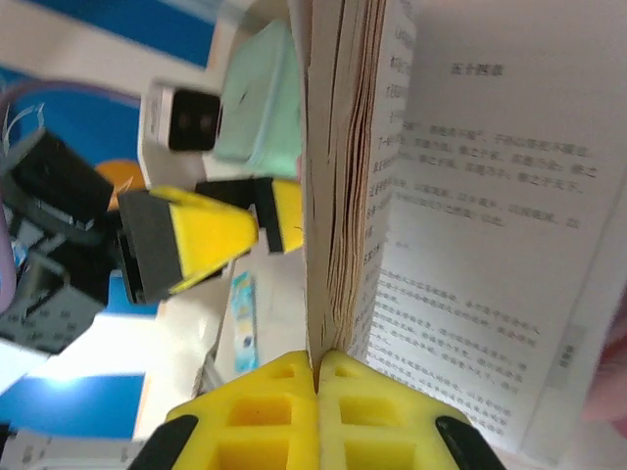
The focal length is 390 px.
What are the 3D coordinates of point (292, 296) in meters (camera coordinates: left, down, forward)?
(0.029, 0.094, 0.593)

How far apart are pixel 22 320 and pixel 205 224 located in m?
0.207

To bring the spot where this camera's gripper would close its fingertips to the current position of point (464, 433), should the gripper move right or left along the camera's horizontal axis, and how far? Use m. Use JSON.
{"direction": "right", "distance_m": 0.022}

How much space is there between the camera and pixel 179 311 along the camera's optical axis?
2.722 feet

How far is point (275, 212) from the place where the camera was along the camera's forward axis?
11.45 inches

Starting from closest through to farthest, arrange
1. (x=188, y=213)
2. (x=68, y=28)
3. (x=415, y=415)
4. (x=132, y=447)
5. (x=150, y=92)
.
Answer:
1. (x=415, y=415)
2. (x=188, y=213)
3. (x=150, y=92)
4. (x=132, y=447)
5. (x=68, y=28)

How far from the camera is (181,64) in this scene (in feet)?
2.472

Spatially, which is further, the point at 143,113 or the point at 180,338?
the point at 180,338

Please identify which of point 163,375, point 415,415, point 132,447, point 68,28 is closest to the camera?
point 415,415

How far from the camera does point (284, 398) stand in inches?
2.78

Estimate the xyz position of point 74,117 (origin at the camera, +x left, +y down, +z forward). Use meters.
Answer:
(0.421, -0.208, 0.679)

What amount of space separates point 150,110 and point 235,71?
0.557m

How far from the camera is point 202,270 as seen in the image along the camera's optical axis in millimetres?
182

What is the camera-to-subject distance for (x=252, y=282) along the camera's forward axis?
0.722 meters

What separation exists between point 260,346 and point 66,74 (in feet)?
1.898

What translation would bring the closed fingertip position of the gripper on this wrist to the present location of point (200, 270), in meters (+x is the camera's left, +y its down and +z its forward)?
(0.054, -0.017, 0.088)

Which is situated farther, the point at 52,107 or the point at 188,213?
the point at 52,107

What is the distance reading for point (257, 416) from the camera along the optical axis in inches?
2.87

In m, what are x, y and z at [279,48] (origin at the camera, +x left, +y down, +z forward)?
(0.047, -0.276, 0.567)

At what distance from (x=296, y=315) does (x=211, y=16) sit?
0.618 meters

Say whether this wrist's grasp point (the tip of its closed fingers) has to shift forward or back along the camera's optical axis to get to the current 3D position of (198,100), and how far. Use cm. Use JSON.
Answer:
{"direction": "forward", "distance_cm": 15.1}

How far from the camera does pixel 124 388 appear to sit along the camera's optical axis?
0.801 meters

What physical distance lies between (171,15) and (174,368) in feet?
2.398

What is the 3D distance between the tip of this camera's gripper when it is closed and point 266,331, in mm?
575

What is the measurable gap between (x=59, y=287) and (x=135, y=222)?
145mm

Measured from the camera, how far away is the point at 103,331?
75.9 cm
